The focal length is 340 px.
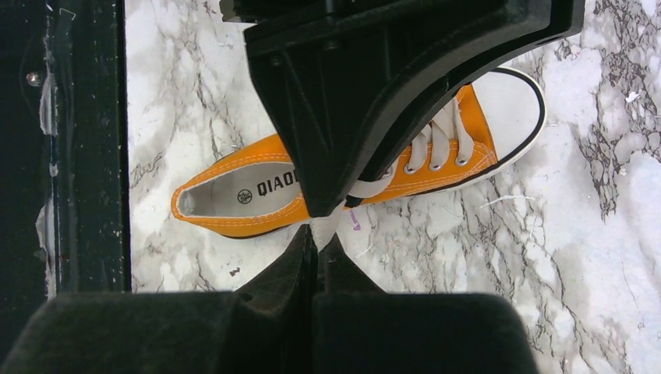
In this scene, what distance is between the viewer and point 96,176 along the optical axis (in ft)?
0.96

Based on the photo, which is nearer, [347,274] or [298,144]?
[347,274]

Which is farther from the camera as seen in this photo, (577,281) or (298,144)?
(577,281)

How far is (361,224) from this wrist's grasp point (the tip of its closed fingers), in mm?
121

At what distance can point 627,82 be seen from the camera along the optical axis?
246 mm

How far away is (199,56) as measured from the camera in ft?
0.93

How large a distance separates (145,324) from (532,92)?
0.24m

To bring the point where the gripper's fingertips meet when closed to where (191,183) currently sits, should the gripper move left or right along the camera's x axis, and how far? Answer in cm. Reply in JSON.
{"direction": "left", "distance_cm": 8.3}

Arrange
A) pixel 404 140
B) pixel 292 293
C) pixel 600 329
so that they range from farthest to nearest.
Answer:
pixel 600 329, pixel 404 140, pixel 292 293

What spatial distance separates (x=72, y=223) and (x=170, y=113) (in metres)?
0.13

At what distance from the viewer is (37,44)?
29.6 cm

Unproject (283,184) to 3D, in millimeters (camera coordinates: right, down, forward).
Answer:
(-37, -4, 256)

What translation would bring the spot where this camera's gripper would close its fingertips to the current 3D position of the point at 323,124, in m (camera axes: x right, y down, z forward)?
(0.002, -0.044, -0.016)

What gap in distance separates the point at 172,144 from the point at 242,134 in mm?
62

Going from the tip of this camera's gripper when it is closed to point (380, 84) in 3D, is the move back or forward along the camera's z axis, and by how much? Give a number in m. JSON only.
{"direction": "back", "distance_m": 0.044}

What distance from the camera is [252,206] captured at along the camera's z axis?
25.4 cm

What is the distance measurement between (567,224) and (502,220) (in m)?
0.05

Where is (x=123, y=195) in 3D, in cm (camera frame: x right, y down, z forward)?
(-18.0, 0.5, 28.9)

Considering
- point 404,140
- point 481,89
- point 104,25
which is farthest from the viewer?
point 104,25

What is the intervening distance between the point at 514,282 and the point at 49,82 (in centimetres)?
42.3

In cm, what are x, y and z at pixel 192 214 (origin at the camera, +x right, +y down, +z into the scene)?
(-8.7, 1.6, 21.1)

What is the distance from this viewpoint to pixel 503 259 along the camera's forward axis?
0.26 m

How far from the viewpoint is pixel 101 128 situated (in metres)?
0.29

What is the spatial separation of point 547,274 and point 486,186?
0.08 m

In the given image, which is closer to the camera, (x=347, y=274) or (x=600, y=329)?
(x=347, y=274)

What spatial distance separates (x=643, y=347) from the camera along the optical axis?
0.24m

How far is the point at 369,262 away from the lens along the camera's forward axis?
26.6 centimetres
